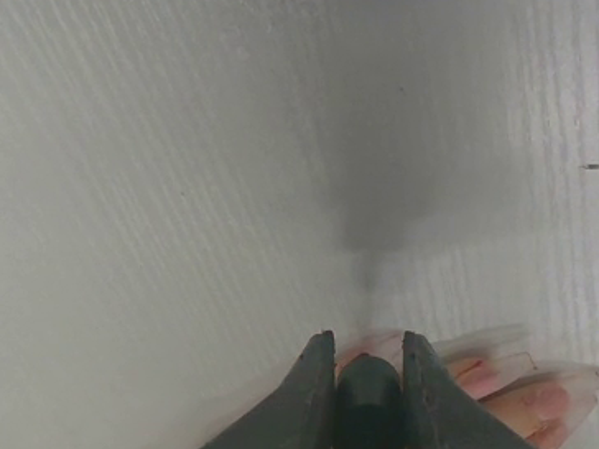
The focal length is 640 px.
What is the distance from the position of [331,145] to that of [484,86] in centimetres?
3.7

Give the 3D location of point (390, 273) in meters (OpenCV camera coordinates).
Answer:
(0.024, 0.013, 0.168)

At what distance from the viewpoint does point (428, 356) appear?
123mm

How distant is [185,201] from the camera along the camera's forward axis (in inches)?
6.62

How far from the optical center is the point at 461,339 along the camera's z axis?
17.6 centimetres

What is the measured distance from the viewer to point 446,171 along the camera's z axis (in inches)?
5.87

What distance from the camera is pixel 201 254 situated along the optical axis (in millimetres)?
176

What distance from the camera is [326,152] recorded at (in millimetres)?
153

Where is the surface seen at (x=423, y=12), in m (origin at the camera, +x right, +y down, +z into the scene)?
(0.025, -0.043, 0.132)

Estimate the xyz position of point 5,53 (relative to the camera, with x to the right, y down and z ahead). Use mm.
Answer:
(-65, -38, 156)

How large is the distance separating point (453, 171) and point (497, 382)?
0.212 feet

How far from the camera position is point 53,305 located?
0.197m

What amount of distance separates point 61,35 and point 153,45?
0.068 ft

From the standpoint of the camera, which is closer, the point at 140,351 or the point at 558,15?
the point at 558,15

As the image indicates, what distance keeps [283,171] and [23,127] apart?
64mm

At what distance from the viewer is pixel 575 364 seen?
17.2cm

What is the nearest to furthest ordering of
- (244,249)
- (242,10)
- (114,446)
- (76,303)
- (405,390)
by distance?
(405,390), (242,10), (244,249), (76,303), (114,446)

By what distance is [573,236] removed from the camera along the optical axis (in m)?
0.151

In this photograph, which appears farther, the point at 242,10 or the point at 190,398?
the point at 190,398

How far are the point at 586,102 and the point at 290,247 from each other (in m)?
0.080

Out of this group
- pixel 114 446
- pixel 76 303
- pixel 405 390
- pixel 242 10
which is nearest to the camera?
pixel 405 390

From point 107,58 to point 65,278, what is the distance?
70 millimetres

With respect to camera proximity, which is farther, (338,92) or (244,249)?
(244,249)
